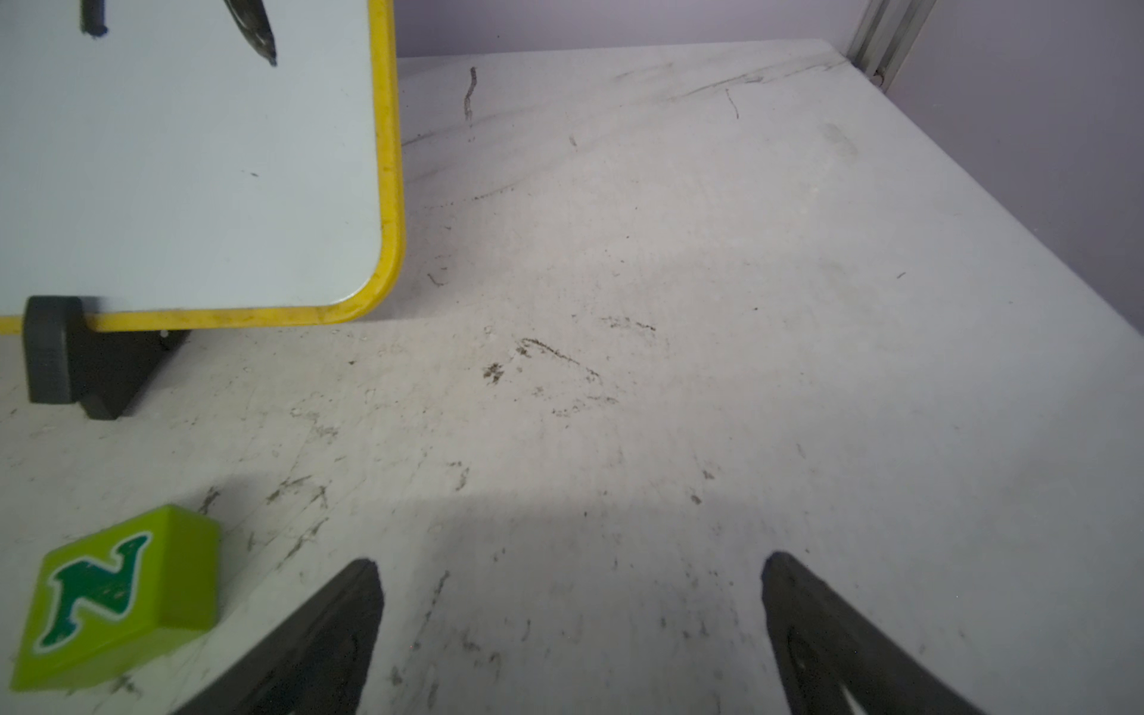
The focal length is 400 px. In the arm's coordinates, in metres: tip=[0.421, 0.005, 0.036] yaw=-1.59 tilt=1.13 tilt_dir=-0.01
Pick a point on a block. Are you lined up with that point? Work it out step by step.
Block: pixel (125, 599)
Where the gripper would land if it went straight down: (568, 596)
Offset right in the picture: about -0.104 m
Offset up in the picture: about -0.005 m
Picture right, in the arm's axes = (cos(yaw), sin(yaw)) = (cos(-1.59), sin(-1.59)) = (-0.019, -1.000)
Picture up, in the arm's axes = (-sin(yaw), cos(yaw)) = (1.000, -0.019)
Move = offset right * picture right + offset up * picture up = -0.104 * (-0.019, -1.000) + (-0.005) * (1.000, -0.019) = (-0.003, 0.104) m
New position = tip + move = (0.421, 0.005) + (-0.003, 0.104) = (0.418, 0.109) m
Length of the move = sqrt((-0.003)^2 + 0.104^2) = 0.104 m
Lined up (within 0.02 m)? 0.104 >= 0.02, so no
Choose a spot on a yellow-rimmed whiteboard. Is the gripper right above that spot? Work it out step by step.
Yellow-rimmed whiteboard: pixel (200, 174)
Where the gripper would land if it went straight down: (568, 596)
Offset right in the picture: about -0.114 m
Offset up in the picture: about 0.097 m
Picture right, in the arm's axes = (cos(yaw), sin(yaw)) = (cos(-1.59), sin(-1.59)) = (-0.019, -1.000)
Picture up, in the arm's axes = (-sin(yaw), cos(yaw)) = (1.000, -0.019)
Move = offset right * picture right + offset up * picture up = -0.114 * (-0.019, -1.000) + 0.097 * (1.000, -0.019) = (0.099, 0.112) m
New position = tip + move = (0.421, 0.005) + (0.099, 0.112) = (0.520, 0.117) m
Length of the move = sqrt(0.099^2 + 0.112^2) = 0.149 m
Lined up (within 0.02 m)? 0.149 >= 0.02, so no
